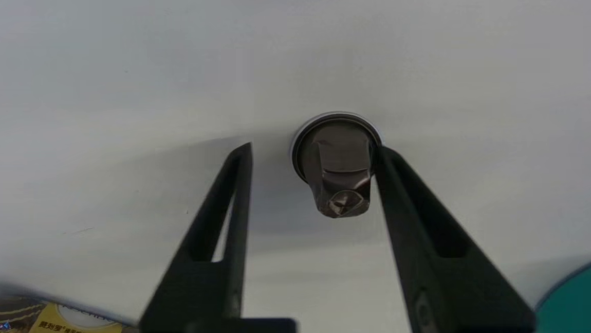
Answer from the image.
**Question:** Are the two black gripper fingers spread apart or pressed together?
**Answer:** The two gripper fingers are spread apart.

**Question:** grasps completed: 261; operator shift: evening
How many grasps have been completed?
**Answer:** 261 grasps

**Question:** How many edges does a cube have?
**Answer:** A cube has twelve edges.

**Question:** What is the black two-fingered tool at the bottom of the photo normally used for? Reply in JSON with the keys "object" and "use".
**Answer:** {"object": "gripper", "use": "grasping and holding things"}

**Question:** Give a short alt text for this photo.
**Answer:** Dark shiny object near black gripper fingers

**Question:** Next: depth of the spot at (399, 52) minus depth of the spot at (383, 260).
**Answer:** -5.3 cm

